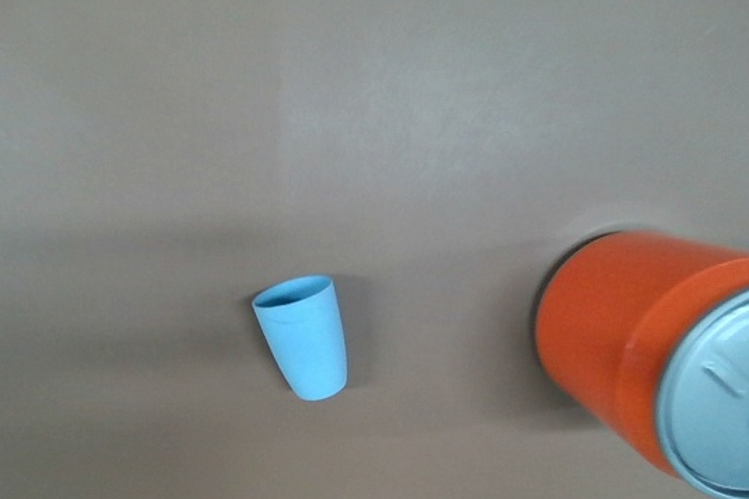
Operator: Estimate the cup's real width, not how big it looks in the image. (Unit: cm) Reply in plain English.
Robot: I'd estimate 7.3 centimeters.
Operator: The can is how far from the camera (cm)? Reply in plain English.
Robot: 40.2 centimeters.
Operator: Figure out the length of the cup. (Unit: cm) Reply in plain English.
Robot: I make the cup about 11.9 centimeters.
